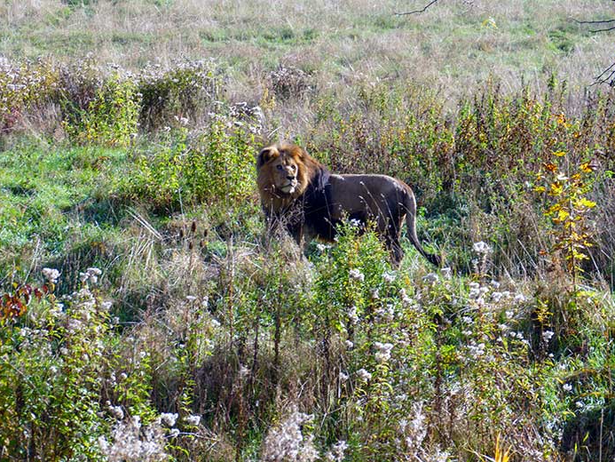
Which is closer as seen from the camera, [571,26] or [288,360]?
[288,360]

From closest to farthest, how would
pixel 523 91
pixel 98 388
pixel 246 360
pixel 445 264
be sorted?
pixel 98 388, pixel 246 360, pixel 445 264, pixel 523 91

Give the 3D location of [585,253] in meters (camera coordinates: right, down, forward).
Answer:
(2.71, 0.22, 16.08)

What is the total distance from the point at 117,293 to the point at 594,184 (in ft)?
19.2

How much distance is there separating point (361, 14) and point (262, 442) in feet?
116

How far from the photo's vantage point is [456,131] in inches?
812

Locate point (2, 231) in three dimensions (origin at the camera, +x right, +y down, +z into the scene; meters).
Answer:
(-3.08, 0.00, 16.69)

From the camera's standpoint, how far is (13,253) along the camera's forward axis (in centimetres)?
1568

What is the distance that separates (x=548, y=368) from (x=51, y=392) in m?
3.88

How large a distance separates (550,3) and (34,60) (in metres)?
20.3

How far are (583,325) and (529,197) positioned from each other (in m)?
4.76

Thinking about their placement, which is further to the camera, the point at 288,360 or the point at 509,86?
the point at 509,86

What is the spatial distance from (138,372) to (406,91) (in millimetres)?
15062

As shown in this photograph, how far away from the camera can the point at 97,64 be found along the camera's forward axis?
91.8ft

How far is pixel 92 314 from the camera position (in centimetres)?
988

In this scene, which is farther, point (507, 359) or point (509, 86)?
point (509, 86)

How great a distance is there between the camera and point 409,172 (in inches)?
777

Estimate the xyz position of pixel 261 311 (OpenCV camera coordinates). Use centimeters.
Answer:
(-34, 59, 1217)

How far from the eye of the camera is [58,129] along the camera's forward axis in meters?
23.1

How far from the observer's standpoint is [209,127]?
18.4 m

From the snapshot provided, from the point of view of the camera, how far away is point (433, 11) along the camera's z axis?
45.1 metres

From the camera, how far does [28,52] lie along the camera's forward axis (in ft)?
112

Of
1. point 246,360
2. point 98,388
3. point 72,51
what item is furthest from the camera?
point 72,51
